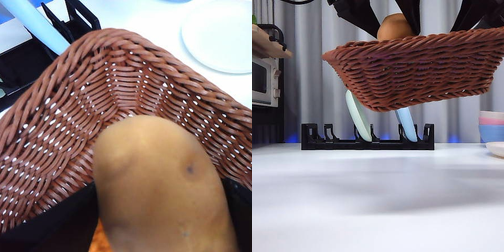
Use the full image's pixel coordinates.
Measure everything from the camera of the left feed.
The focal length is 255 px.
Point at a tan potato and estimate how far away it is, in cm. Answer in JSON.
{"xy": [162, 192], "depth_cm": 9.5}
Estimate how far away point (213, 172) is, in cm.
11.3
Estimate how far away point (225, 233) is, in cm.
10.3
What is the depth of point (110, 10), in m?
0.58
